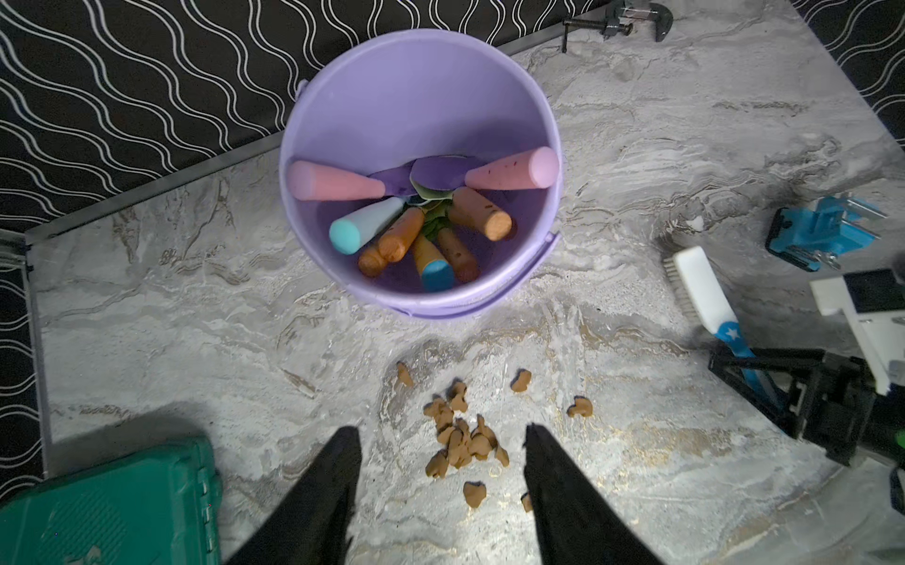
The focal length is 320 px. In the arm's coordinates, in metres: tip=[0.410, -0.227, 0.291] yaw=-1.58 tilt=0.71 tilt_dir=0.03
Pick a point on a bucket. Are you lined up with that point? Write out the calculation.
Bucket: pixel (416, 98)
Spot straight below the gripper: (455, 375)
Gap right in the picture ≈ -0.032 m
Gap up in the picture ≈ 0.243 m
Picture right, in the arm's axes = (cos(yaw), sin(yaw)) = (cos(-1.58), sin(-1.58)) = (-0.009, -1.000)
Picture up, in the arm's axes = (-sin(yaw), cos(yaw)) = (1.000, -0.009)
Move = gap right × picture right + gap up × picture up = -0.032 × (-0.009, -1.000) + 0.243 × (1.000, -0.009) = (0.243, 0.030) m
Target = tip + move = (0.410, -0.227) + (0.243, 0.030) = (0.653, -0.197) m
Length of the move = √(0.243² + 0.030²) = 0.245 m
Lined up (within 0.02 m)? 0.245 ≥ 0.02, so no
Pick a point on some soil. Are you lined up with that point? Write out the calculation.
Soil: pixel (460, 440)
Spot straight below the gripper: (455, 375)
Gap right in the picture ≈ 0.005 m
Gap up in the picture ≈ -0.063 m
Picture right, in the arm's axes = (cos(yaw), sin(yaw)) = (cos(-1.58), sin(-1.58)) = (-0.009, -1.000)
Picture up, in the arm's axes = (-sin(yaw), cos(yaw)) = (1.000, -0.009)
Move = gap right × picture right + gap up × picture up = 0.005 × (-0.009, -1.000) + (-0.063) × (1.000, -0.009) = (-0.063, -0.004) m
Target = tip + move = (0.410, -0.227) + (-0.063, -0.004) = (0.347, -0.231) m
Length of the move = √((-0.063)² + (-0.004)²) = 0.063 m
Lined up (within 0.02 m)? 0.063 ≥ 0.02, so no
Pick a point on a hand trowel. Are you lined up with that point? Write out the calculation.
Hand trowel: pixel (514, 171)
Spot straight below the gripper: (455, 375)
Gap right in the picture ≈ 0.046 m
Gap up in the picture ≈ 0.142 m
Picture right, in the arm's axes = (cos(yaw), sin(yaw)) = (cos(-1.58), sin(-1.58)) = (-0.009, -1.000)
Picture up, in the arm's axes = (-sin(yaw), cos(yaw)) = (1.000, -0.009)
Move = gap right × picture right + gap up × picture up = 0.046 × (-0.009, -1.000) + 0.142 × (1.000, -0.009) = (0.142, -0.047) m
Target = tip + move = (0.410, -0.227) + (0.142, -0.047) = (0.552, -0.274) m
Length of the move = √(0.142² + (-0.047)²) = 0.150 m
Lined up (within 0.02 m)? 0.150 ≥ 0.02, so no
